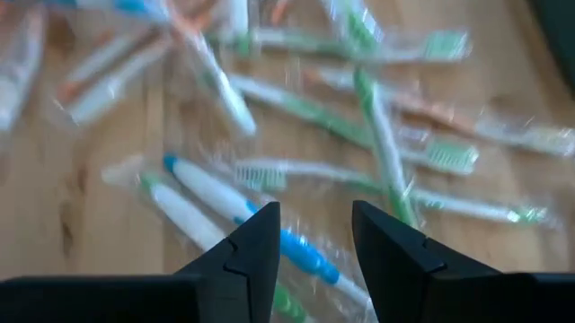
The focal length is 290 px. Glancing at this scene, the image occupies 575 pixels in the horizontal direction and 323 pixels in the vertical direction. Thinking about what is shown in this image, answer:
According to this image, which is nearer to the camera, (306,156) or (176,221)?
(176,221)

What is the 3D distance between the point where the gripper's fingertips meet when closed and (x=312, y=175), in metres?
0.069

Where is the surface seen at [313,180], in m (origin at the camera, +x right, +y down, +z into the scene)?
(0.012, 0.011, 0.177)

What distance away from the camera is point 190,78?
0.627ft

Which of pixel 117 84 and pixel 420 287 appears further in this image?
pixel 117 84

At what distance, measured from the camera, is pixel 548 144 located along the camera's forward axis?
0.629 feet

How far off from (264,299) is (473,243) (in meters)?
0.153

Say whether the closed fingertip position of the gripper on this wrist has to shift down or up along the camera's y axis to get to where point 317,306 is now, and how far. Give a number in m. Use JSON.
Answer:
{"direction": "down", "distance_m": 0.060}

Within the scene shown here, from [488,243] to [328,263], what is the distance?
103 millimetres

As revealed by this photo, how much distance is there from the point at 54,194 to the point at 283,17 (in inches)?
7.29

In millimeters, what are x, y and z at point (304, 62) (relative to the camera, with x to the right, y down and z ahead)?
(8, -69, 202)

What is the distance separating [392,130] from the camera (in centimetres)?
18.8

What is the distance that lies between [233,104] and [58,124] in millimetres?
107

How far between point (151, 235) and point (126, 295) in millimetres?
144

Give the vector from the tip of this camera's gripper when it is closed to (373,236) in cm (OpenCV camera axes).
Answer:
(1.3, 0.3, -2.5)

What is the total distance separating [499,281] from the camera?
40 mm

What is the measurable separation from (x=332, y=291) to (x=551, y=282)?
13.9 centimetres

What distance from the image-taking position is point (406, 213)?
17.0 centimetres

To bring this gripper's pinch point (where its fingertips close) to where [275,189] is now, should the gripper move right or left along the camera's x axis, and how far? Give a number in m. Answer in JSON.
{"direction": "left", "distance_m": 0.021}

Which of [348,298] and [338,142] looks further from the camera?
[338,142]

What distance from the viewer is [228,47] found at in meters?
0.193

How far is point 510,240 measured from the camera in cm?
17.7

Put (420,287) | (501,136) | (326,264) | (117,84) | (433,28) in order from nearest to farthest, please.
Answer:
(420,287)
(326,264)
(117,84)
(501,136)
(433,28)

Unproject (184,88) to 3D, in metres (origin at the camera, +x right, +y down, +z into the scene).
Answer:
(-0.071, -0.048, 0.190)

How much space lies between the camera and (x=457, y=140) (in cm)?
19.3

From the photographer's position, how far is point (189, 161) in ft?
0.577

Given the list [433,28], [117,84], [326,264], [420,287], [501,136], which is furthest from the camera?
[433,28]
